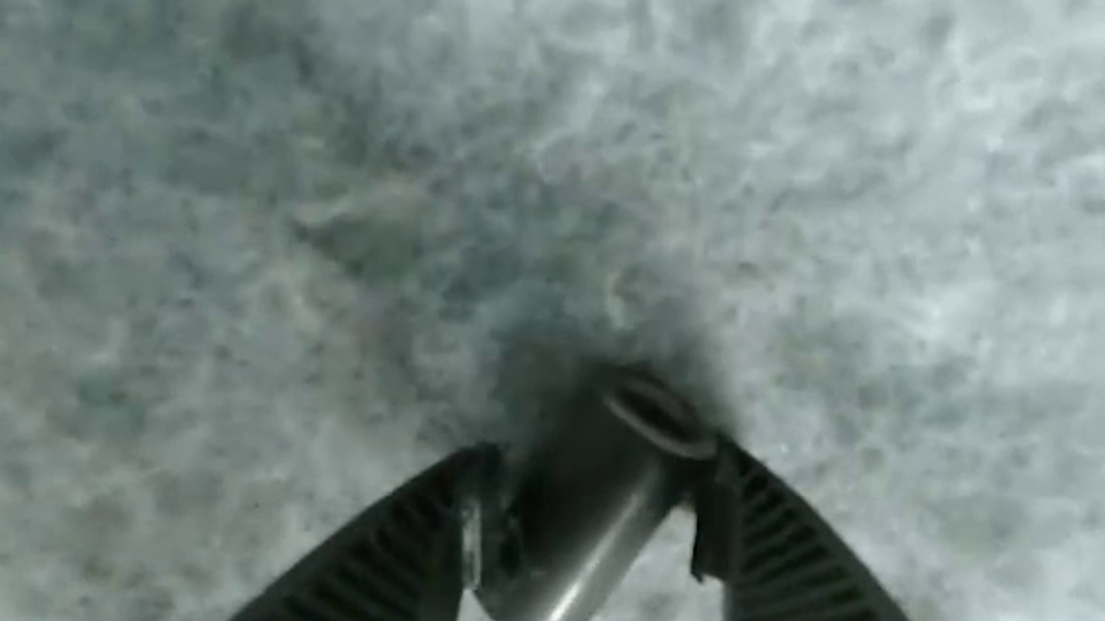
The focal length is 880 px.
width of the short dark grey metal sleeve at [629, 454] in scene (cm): 1.8
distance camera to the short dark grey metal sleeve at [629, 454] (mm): 103
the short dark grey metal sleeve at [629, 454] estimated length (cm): 3.7
